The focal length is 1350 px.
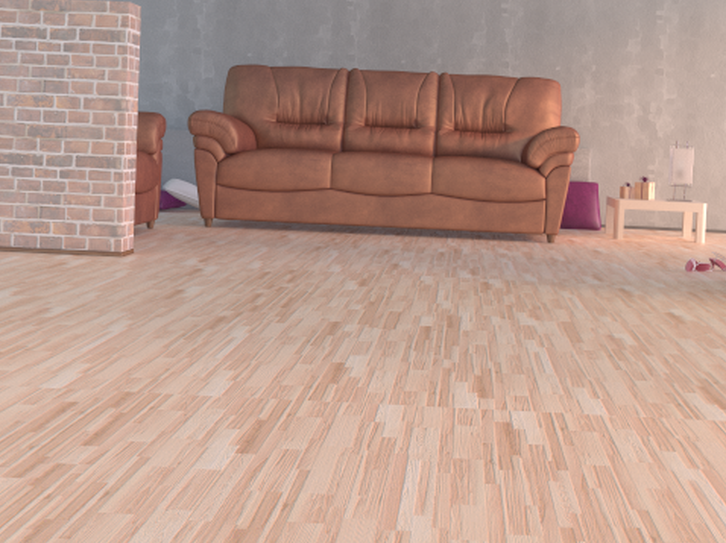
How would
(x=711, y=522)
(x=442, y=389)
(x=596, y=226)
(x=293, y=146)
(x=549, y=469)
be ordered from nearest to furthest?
(x=711, y=522), (x=549, y=469), (x=442, y=389), (x=293, y=146), (x=596, y=226)

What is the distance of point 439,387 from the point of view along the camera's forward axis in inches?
118

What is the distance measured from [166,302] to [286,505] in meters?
2.33

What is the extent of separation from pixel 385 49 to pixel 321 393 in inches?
256

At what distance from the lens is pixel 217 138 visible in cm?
752

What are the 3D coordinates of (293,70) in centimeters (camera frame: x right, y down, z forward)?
(-42, -124, 828)

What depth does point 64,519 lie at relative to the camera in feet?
6.24

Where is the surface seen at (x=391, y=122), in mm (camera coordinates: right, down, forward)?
(172, -908, 8143)

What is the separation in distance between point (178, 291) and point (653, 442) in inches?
92.7

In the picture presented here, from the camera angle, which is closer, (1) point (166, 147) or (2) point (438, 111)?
(2) point (438, 111)

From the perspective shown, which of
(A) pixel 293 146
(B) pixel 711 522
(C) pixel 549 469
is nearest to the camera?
(B) pixel 711 522

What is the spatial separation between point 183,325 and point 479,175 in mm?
3862

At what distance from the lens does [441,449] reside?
7.85 feet

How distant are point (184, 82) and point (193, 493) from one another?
7.44 meters

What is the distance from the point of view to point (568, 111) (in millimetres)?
9078

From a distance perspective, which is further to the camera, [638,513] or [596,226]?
[596,226]

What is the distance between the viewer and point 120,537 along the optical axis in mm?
1826

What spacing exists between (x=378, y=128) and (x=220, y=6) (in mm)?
1779

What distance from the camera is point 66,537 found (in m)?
1.82

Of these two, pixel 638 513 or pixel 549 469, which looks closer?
pixel 638 513

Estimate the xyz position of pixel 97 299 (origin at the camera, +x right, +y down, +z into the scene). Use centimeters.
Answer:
(-83, 9, 427)

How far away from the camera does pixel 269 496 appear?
205 cm

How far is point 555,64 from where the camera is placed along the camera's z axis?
357 inches
